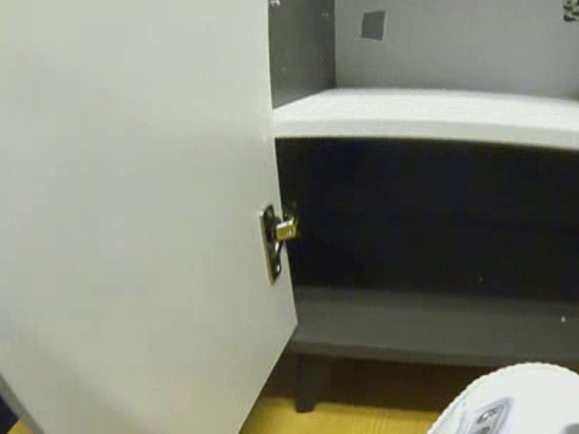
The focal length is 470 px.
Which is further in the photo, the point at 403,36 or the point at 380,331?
the point at 403,36

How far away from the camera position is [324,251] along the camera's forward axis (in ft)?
1.85

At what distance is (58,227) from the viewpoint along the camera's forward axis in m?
0.17

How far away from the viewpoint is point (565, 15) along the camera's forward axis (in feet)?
1.44

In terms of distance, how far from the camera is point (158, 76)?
212 millimetres

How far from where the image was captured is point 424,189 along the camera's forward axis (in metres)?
0.58

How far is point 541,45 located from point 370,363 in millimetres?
494

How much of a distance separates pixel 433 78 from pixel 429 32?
0.225ft

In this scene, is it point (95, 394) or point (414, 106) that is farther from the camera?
point (414, 106)

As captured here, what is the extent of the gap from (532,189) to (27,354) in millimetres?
567

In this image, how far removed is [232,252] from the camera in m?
0.30

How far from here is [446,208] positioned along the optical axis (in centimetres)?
57.9

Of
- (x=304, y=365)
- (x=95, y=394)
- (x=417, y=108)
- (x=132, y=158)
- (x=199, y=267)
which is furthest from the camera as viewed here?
(x=304, y=365)

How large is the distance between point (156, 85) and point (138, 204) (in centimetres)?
6.5

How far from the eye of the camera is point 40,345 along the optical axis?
153 mm

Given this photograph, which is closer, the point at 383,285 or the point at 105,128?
the point at 105,128

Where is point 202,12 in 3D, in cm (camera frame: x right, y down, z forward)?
(-5.5, -13.2, 23.5)

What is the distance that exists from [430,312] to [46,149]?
1.235 ft

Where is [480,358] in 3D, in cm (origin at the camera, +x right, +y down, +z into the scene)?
(16.2, 13.7, 35.0)

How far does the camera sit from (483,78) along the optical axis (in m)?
0.51

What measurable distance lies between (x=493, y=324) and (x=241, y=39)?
1.145 feet

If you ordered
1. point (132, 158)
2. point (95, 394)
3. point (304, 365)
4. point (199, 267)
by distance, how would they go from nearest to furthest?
point (95, 394) < point (132, 158) < point (199, 267) < point (304, 365)

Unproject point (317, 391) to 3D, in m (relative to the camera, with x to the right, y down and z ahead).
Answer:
(0.024, 0.214, 0.464)
